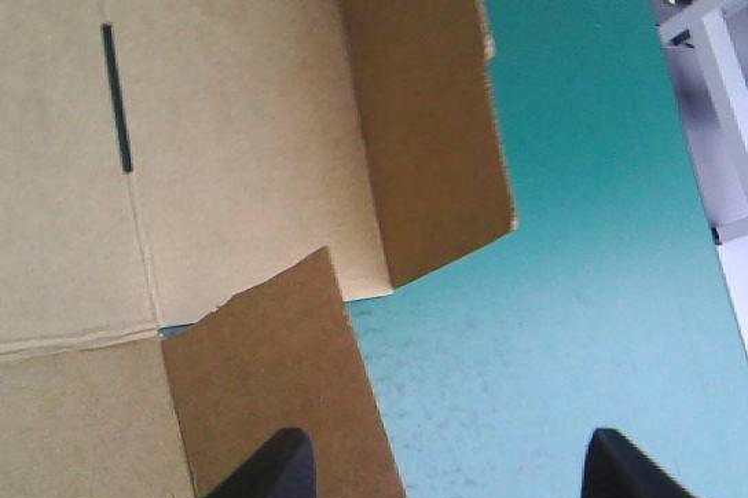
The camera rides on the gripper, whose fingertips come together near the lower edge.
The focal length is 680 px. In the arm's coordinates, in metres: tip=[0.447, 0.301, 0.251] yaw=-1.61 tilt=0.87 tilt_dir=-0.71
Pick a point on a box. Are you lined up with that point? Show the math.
Box: pixel (197, 143)
Where the gripper would land if lowered straight down: (171, 479)
Offset right in the picture: about -0.008 m (measured parallel to the ground, though from here the point appears right of the landing spot)
Offset up in the picture: about 0.131 m
Picture right, in the arm's axes = (cos(yaw), sin(yaw)) = (cos(-1.61), sin(-1.61)) = (-0.039, -0.999)
Picture up, in the arm's axes = (-sin(yaw), cos(yaw)) = (0.999, -0.039)
Move = offset right * picture right + offset up * picture up = -0.008 * (-0.039, -0.999) + 0.131 * (0.999, -0.039) = (0.131, 0.003) m
Goal = tip + move = (0.447, 0.301) + (0.131, 0.003) = (0.578, 0.304) m
Distance to move = sqrt(0.131^2 + 0.003^2) = 0.131 m
Lined up (within 0.02 m)? 0.131 >= 0.02, so no
